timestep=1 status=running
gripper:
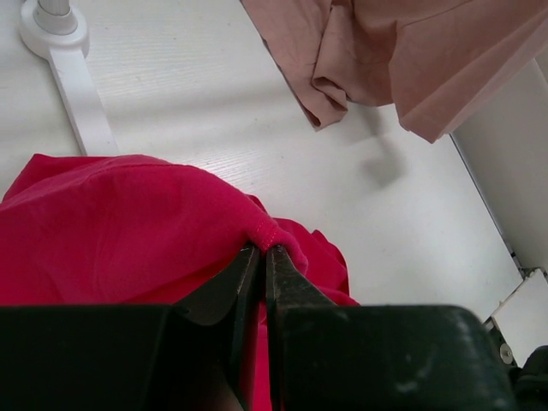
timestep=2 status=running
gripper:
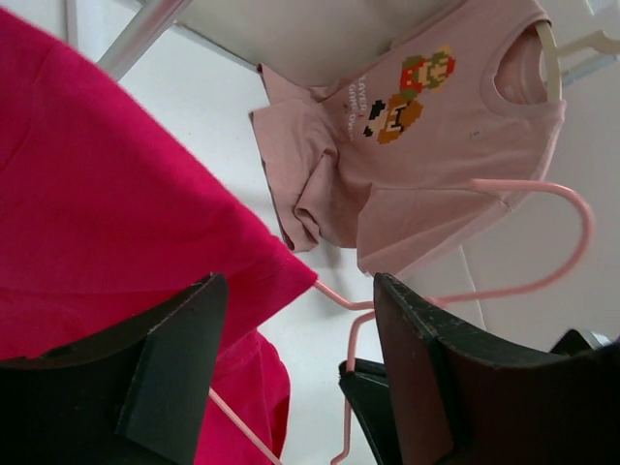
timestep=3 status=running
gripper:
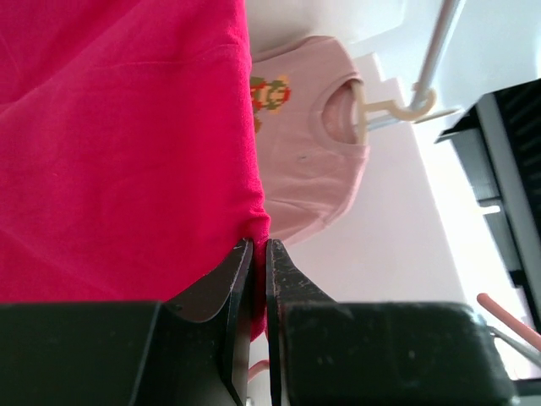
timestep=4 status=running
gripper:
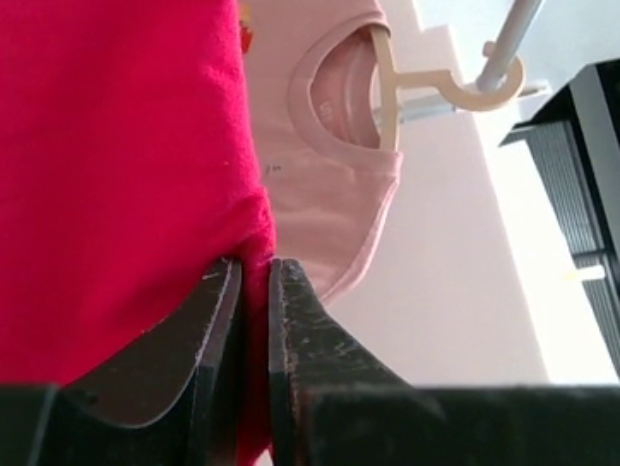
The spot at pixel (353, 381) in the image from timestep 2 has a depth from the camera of 20.7 cm.
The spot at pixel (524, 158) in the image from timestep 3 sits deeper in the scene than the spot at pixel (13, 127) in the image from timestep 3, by 295.5 cm.
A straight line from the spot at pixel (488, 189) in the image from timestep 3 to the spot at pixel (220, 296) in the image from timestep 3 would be 399.8 cm long.
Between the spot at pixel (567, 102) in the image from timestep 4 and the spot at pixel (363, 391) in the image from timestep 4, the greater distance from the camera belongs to the spot at pixel (567, 102) in the image from timestep 4.
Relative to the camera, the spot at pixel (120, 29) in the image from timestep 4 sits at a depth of 16.7 cm.
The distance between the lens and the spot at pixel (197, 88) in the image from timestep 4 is 15.7 cm.
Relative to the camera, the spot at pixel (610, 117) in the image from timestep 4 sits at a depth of 375.5 cm.
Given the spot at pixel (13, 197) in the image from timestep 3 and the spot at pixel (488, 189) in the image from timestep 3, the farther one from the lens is the spot at pixel (488, 189) in the image from timestep 3.
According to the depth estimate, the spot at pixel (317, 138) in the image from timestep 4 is 59.6 cm from the camera.
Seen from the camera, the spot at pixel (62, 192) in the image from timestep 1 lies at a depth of 16.7 cm.
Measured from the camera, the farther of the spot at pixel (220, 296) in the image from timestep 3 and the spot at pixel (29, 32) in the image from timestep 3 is the spot at pixel (29, 32) in the image from timestep 3.
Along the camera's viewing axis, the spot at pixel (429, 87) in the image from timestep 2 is 63.8 cm out.
